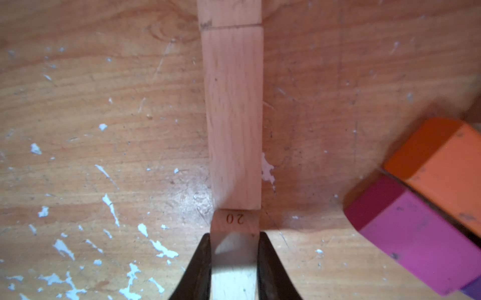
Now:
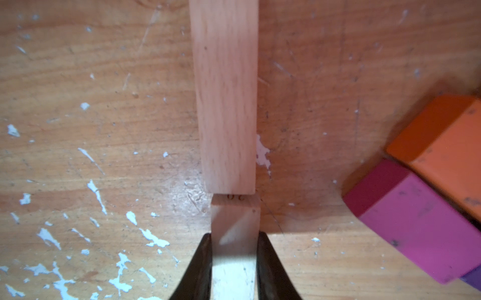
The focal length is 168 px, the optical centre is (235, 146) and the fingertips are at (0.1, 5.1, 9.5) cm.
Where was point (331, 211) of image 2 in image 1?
[333, 224]
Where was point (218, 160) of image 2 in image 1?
[226, 178]
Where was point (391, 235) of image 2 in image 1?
[391, 249]
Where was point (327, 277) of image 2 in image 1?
[331, 288]
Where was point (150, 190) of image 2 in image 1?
[161, 203]
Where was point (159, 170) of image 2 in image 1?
[170, 185]
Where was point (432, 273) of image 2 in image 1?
[432, 285]
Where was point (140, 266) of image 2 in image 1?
[149, 276]
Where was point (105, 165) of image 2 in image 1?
[119, 180]
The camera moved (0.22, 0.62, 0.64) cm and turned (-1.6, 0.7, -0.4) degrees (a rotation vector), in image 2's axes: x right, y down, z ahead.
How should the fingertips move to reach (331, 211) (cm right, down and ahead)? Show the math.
In image 1: (333, 224)
Lens distortion: small
With the camera's turn undone = (333, 224) rotated by (1.6, -0.7, 0.4) degrees = (329, 219)
Disparity in y = 219 - 211 = 8 px, too small to triangulate
Estimated depth ≈ 9.5 cm
Right of the camera ≈ 5.4 cm
Down from the camera ≈ 3.4 cm
Offset = (right, down, depth) - fingertips = (5.4, 3.4, 9.5) - (0.1, 5.1, 9.5) = (5.3, -1.7, 0.0) cm
Between the fingers? no
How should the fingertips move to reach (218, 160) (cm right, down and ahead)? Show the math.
In image 1: (226, 178)
Lens distortion: small
With the camera's turn undone = (226, 178) rotated by (1.6, -0.7, 0.4) degrees = (224, 173)
Disparity in y = 173 - 160 = 13 px
Pixels from centre = 173 - 146 = 27 px
Depth = (focal length * move down - pixels from centre * move ahead) / disparity = (168 * 0.62 - 27 * 0.64) / 13 = (104.16 - 17.28) / 13 = 86.88 / 13 = 6.7 cm
Right of the camera = (x - centre x) * depth / focal length = (218 - 235) * 6.7 / 168 = -0.7 cm
Down from the camera = (y - centre y) * depth / focal length = (160 - 146) * 6.7 / 168 = 0.6 cm
Offset = (right, down, depth) - fingertips = (-0.7, 0.6, 6.7) - (0.1, 5.1, 9.5) = (-0.8, -4.5, -2.8) cm
Between the fingers? no
